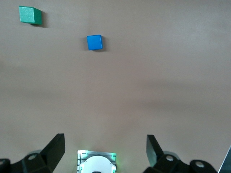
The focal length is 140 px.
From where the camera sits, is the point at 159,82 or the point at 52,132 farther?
the point at 52,132

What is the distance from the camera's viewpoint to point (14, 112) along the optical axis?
24.65 inches

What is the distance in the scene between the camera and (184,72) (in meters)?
0.58

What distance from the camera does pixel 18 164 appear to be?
105 millimetres

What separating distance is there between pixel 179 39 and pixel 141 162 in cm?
62.4

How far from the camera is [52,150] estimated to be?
119 mm

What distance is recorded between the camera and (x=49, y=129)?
2.154ft

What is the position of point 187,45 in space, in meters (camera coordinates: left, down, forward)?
(-0.281, -0.164, 0.552)

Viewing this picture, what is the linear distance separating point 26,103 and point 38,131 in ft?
0.48

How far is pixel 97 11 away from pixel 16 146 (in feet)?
2.40

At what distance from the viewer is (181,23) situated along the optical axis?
0.53 metres

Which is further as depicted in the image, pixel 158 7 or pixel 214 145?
pixel 214 145

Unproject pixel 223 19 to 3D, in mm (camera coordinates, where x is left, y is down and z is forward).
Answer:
(-407, -257, 525)

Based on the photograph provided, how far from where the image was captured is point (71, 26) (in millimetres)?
523

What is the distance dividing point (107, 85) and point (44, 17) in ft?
1.14

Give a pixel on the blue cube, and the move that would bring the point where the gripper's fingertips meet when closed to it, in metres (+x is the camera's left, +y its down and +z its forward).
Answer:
(95, 42), offset (0.065, -0.218, 0.333)

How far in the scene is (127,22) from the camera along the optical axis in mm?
523

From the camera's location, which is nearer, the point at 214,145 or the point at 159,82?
the point at 159,82
